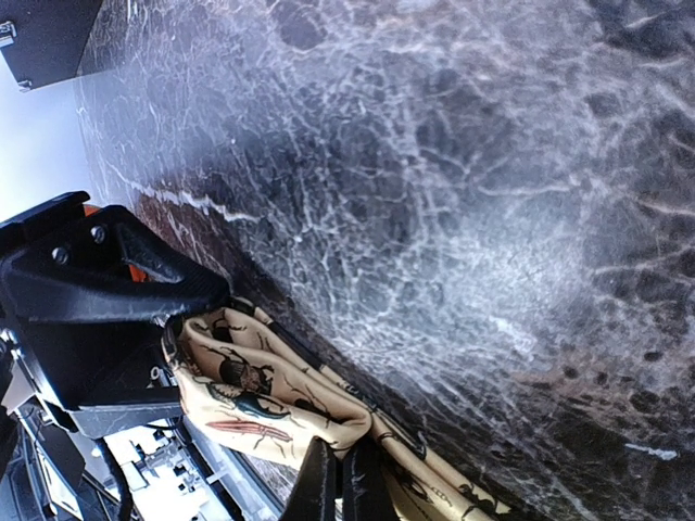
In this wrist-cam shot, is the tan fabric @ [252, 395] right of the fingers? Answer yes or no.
no
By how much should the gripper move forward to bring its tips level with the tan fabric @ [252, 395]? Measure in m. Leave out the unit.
0.006
